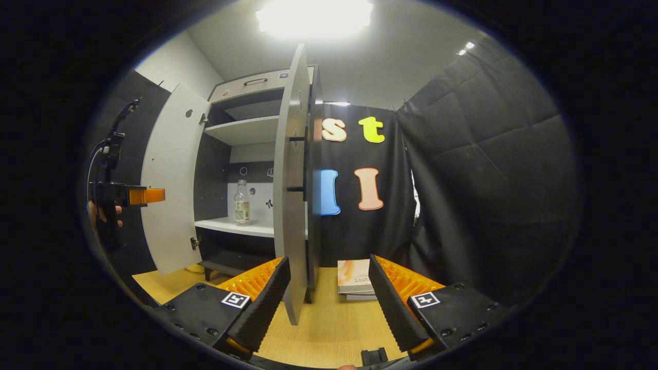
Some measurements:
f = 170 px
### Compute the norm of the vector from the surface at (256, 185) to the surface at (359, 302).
~790 mm.

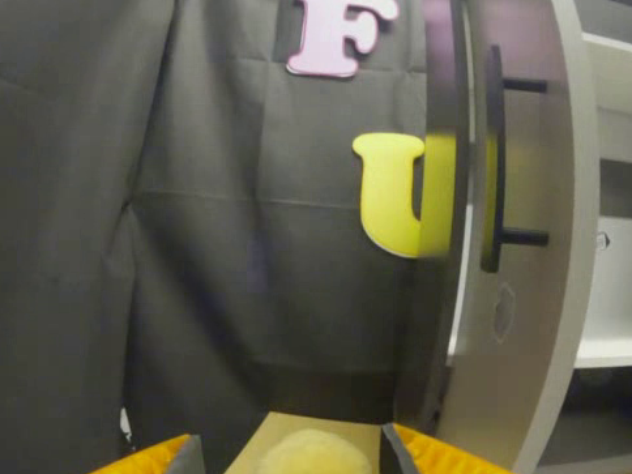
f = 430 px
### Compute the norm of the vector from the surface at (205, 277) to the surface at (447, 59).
~731 mm.

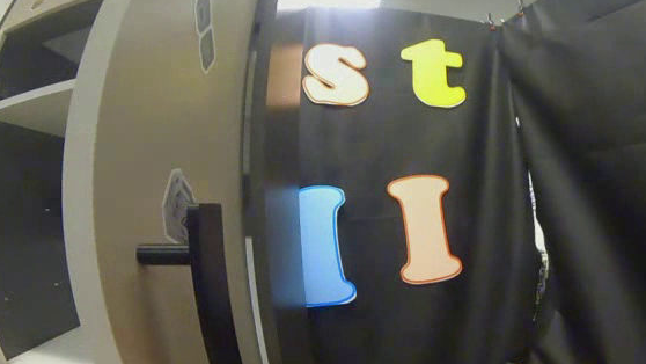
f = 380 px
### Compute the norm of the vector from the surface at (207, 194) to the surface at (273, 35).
~226 mm.

